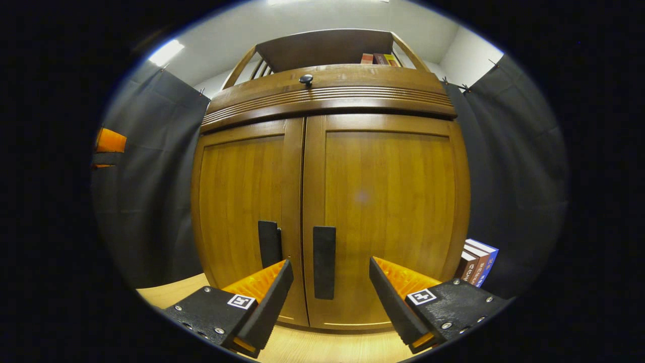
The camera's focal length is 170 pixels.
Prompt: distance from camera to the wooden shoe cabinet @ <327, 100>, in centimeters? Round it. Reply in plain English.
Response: Seen from the camera, the wooden shoe cabinet @ <327, 100> lies at a depth of 25 centimeters.

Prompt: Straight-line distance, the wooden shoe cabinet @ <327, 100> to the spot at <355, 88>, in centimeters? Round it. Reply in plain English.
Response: Going straight from the wooden shoe cabinet @ <327, 100> to the spot at <355, 88> covers 6 centimeters.

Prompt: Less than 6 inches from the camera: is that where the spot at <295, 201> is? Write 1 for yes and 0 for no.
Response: 0

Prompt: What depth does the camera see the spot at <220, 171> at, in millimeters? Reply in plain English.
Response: From the lens, the spot at <220, 171> is about 291 millimeters away.

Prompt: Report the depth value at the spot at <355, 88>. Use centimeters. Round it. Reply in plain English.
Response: The spot at <355, 88> is at a depth of 24 centimeters.

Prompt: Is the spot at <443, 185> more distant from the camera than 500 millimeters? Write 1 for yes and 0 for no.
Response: 0

